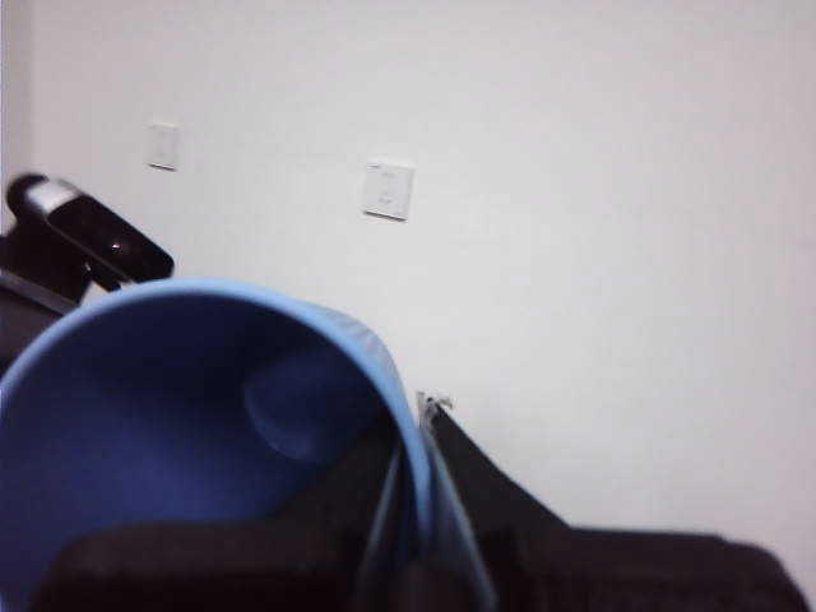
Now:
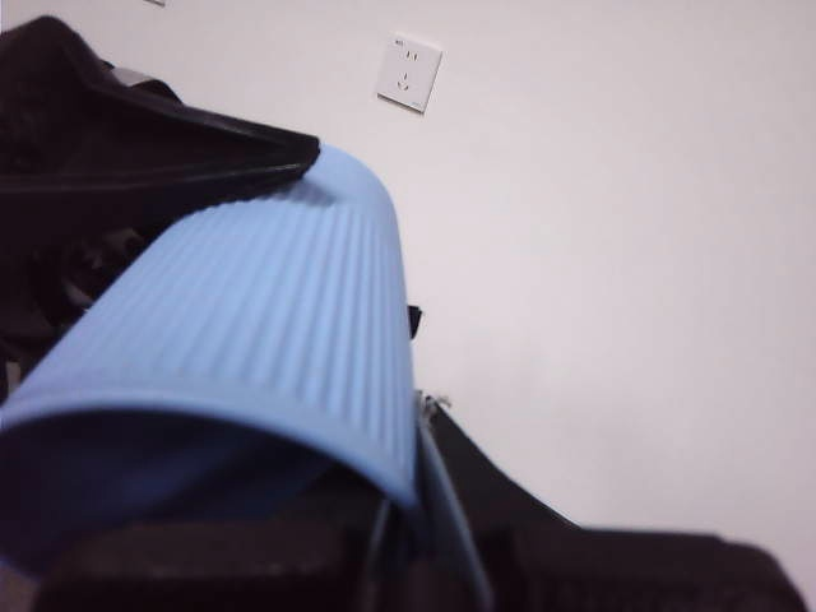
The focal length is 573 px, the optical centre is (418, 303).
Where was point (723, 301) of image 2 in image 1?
[693, 339]
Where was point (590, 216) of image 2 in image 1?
[561, 282]
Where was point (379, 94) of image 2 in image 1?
[363, 211]
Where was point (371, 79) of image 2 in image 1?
[354, 199]
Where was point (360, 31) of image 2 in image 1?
[342, 163]
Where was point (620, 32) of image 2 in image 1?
[554, 131]
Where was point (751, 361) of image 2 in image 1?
[732, 389]
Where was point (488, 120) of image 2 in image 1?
[460, 217]
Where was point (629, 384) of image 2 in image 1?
[628, 428]
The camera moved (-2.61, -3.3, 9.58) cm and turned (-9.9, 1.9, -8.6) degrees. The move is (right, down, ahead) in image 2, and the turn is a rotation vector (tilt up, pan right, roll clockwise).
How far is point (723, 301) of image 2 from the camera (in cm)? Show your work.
In image 1: (693, 339)
Lens distortion: small
Corrected for the turn = (693, 339) rotated by (9.9, -1.9, 8.6) degrees = (669, 279)
Shift in x = 669 - 723 = -54 px
Pixels from centre = 669 - 418 = 251 px
Depth = (focal length * move right - pixels from centre * move ahead) / shift = (573 * (-2.61) - 251 * 9.58) / (-54) = (-1495.53 - 2404.58) / (-54) = -3900.11 / (-54) = 72.2 cm
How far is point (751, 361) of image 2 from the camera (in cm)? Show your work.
In image 1: (732, 389)
Lens distortion: small
Corrected for the turn = (732, 389) rotated by (9.9, -1.9, 8.6) degrees = (694, 332)
Shift in x = 694 - 751 = -57 px
Pixels from centre = 694 - 418 = 276 px
Depth = (focal length * move right - pixels from centre * move ahead) / shift = (573 * (-2.61) - 276 * 9.58) / (-57) = (-1495.53 - 2644.08) / (-57) = -4139.61 / (-57) = 72.6 cm
